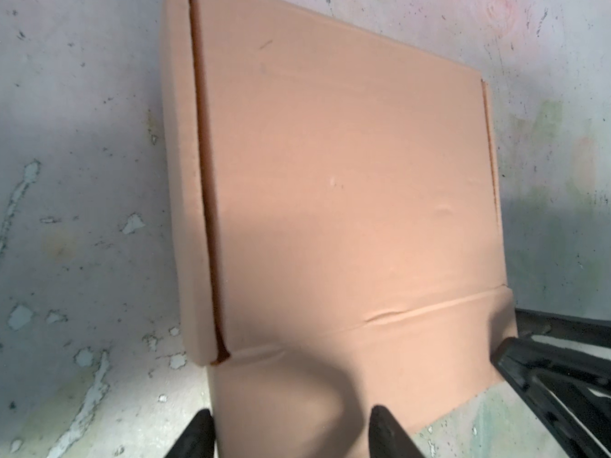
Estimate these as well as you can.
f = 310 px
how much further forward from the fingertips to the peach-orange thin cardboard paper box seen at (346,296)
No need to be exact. 2cm.
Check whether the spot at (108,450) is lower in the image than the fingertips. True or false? True.
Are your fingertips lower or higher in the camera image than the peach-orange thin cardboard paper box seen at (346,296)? Lower.
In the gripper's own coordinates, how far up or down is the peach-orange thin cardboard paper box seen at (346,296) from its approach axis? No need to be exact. Up 3cm.
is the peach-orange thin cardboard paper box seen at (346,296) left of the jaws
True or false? False.
